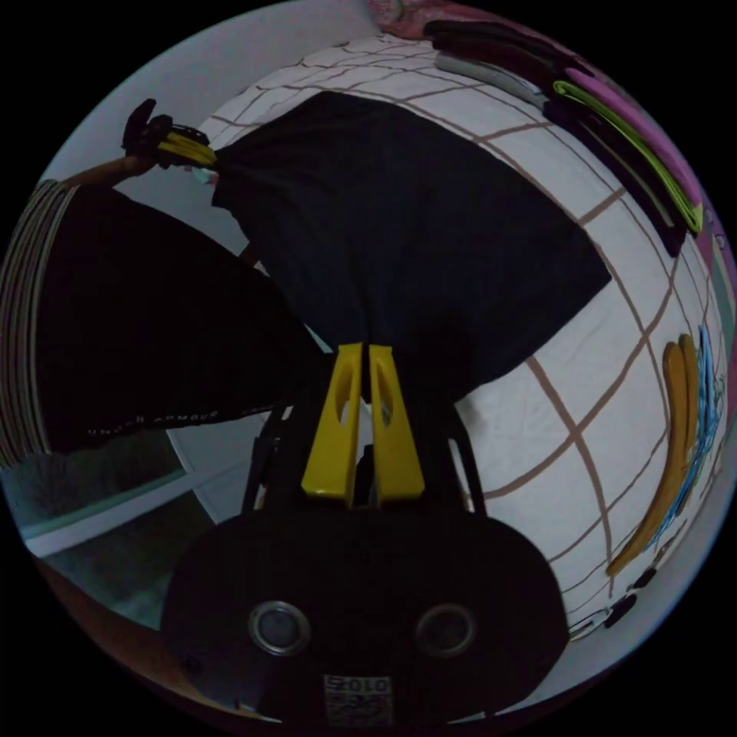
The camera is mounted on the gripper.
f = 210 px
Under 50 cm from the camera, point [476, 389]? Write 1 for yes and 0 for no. 1
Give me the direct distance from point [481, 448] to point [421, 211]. 31.7 cm.
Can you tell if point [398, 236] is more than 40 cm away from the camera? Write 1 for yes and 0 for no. 0
